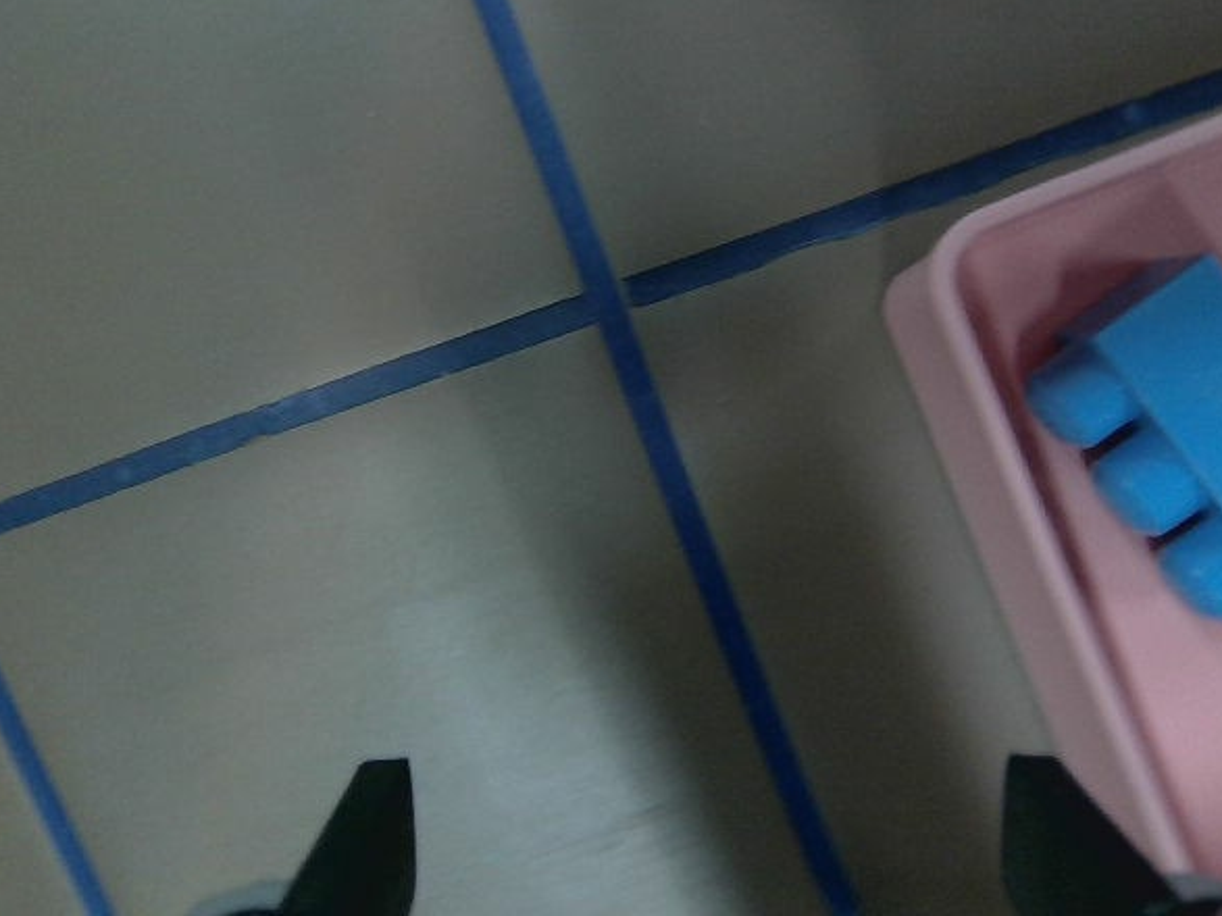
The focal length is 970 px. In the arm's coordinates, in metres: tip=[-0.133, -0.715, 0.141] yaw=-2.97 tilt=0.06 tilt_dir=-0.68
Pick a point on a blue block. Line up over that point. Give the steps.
Blue block: at (1170, 369)
Where the gripper would land: (700, 569)
Gap right in the picture ≈ 0.125 m
Gap up in the picture ≈ 0.062 m
Picture right, in the arm's axes = (cos(yaw), sin(yaw)) = (cos(-2.97), sin(-2.97)) = (-0.985, -0.171)
Picture up, in the arm's axes = (-sin(yaw), cos(yaw)) = (0.171, -0.985)
Move = gap right * picture right + gap up * picture up = 0.125 * (-0.985, -0.171) + 0.062 * (0.171, -0.985) = (-0.113, -0.082) m
Target = tip + move = (-0.133, -0.715) + (-0.113, -0.082) = (-0.246, -0.797) m
Distance to move = sqrt((-0.113)^2 + (-0.082)^2) = 0.140 m
Already lined up (within 0.02 m)? 0.140 >= 0.02, so no
